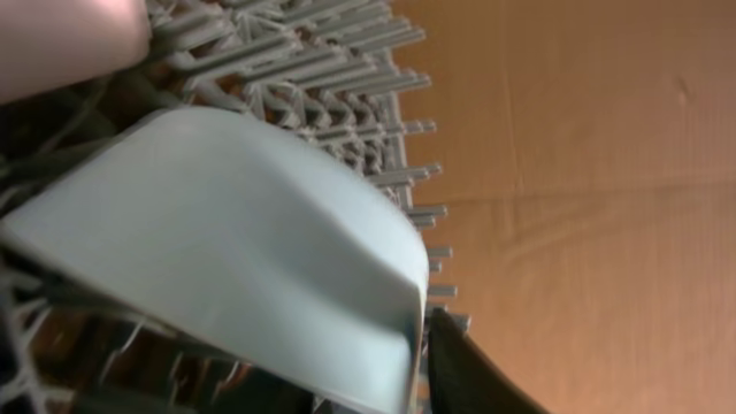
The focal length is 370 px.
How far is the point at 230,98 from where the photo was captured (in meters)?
0.26

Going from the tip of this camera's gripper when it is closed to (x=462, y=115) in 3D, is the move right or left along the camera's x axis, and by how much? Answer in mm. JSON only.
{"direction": "right", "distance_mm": 147}

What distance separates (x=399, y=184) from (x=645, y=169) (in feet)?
1.04

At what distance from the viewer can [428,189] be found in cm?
60.6

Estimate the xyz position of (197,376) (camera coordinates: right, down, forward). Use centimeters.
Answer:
(-10.8, 11.1, 23.9)

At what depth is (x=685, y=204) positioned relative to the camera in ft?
1.54

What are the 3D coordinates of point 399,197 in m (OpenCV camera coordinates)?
(0.049, -0.011, 0.525)

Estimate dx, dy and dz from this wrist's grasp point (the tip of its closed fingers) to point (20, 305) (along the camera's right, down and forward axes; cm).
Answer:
(-14.7, 0.8, 6.3)

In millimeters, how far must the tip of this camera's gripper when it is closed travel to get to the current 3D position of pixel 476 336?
601

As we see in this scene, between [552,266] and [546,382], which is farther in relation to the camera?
[546,382]

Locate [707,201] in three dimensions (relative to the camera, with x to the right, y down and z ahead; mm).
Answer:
(427, -4, 459)

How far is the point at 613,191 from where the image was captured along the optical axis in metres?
0.50

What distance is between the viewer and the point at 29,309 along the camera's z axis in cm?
16.1

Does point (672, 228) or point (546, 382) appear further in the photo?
point (546, 382)

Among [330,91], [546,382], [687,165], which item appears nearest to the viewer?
[330,91]

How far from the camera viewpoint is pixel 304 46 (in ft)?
1.11

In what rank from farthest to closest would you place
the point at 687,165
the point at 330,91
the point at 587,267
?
1. the point at 587,267
2. the point at 687,165
3. the point at 330,91

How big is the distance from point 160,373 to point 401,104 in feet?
1.61

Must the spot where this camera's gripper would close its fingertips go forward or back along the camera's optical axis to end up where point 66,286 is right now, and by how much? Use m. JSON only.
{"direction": "forward", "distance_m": 0.078}

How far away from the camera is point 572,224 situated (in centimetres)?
52.9

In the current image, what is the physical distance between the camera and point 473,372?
0.06 metres

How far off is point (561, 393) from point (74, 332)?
66.5 cm

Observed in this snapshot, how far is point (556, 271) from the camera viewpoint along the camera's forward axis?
55.4 centimetres

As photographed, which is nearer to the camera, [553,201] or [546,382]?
[553,201]

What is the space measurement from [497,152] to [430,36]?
198 millimetres

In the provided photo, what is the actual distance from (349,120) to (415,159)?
225 mm

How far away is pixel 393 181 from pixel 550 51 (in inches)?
10.68
